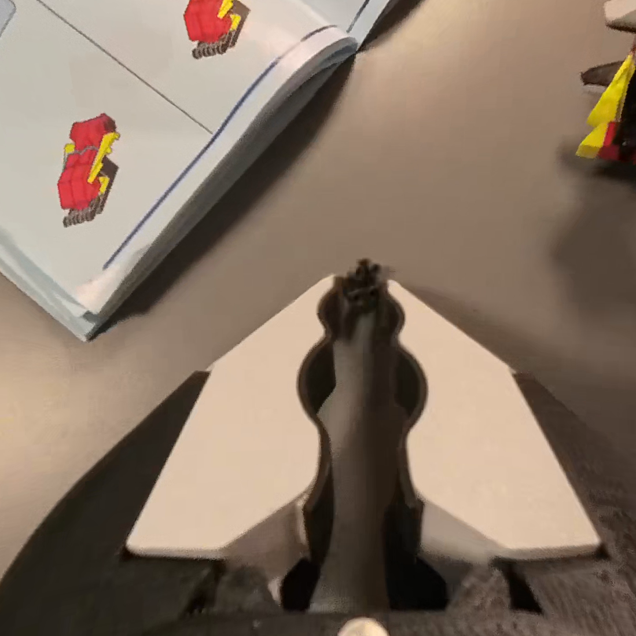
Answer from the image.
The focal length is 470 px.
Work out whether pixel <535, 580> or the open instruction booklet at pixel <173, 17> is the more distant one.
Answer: The open instruction booklet at pixel <173, 17> sits farther back.
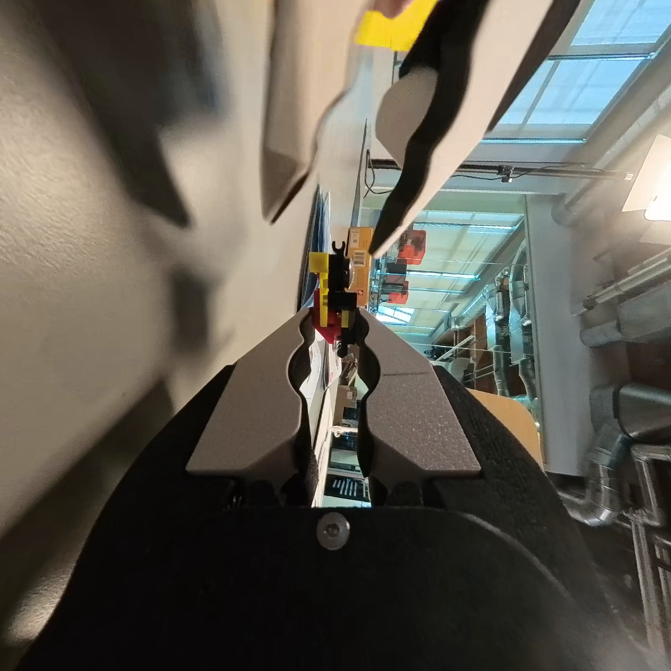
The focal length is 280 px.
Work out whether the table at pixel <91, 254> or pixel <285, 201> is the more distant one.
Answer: Pixel <285, 201> sits farther back.
